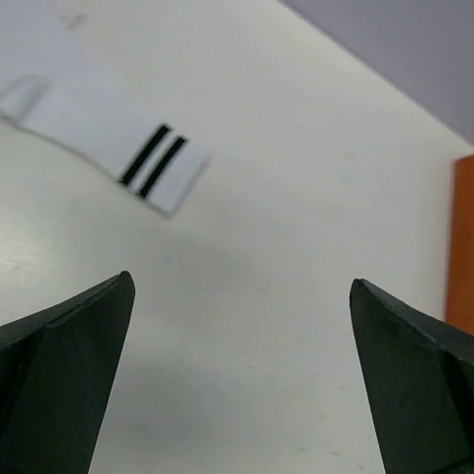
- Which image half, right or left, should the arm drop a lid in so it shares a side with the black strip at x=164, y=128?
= left
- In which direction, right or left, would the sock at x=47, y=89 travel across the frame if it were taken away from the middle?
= left
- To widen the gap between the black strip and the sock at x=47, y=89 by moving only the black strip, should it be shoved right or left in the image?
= right
